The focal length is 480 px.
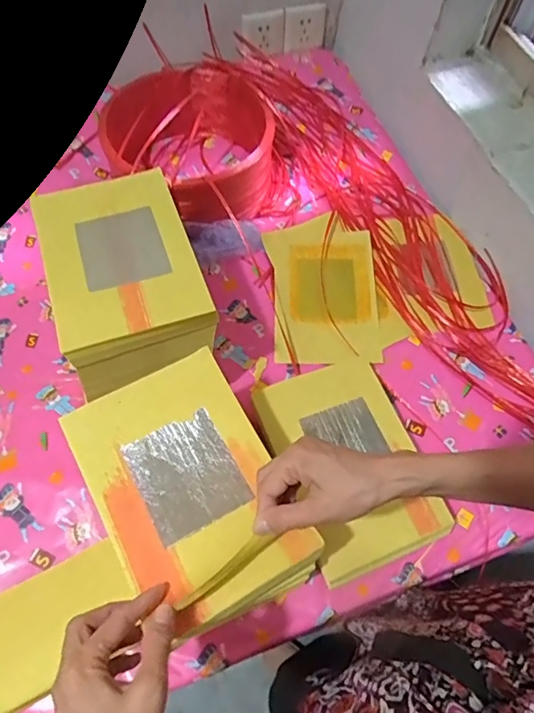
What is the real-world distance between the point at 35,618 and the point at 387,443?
0.441m

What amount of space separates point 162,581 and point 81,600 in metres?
0.190

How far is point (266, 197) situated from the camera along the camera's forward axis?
2.747ft

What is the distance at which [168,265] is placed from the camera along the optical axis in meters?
0.542

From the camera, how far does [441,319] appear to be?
717 millimetres

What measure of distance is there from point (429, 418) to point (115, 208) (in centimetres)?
49.0

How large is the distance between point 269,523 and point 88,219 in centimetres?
40.4

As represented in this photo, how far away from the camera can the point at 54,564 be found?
562 mm

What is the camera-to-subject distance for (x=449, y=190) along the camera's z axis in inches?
32.63

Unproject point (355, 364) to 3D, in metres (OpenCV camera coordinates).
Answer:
(0.123, 0.012, 0.667)

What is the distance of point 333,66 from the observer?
1017mm

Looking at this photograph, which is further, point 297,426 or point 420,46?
point 420,46

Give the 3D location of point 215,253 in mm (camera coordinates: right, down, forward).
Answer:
(-82, -164, 765)

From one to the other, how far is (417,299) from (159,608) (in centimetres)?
56.0

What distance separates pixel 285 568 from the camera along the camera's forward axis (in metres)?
0.420

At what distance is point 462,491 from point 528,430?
342 mm

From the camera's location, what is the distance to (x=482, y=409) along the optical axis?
66.7cm

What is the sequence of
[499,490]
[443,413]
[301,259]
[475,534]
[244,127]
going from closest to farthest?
[499,490], [475,534], [443,413], [301,259], [244,127]

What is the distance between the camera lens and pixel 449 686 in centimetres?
36.5

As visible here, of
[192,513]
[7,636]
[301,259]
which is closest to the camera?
[192,513]

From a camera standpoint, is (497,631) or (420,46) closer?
(497,631)

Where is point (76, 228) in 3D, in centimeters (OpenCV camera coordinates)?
(-22.0, -14.8, 55.5)

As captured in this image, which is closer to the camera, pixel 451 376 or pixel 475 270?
pixel 451 376
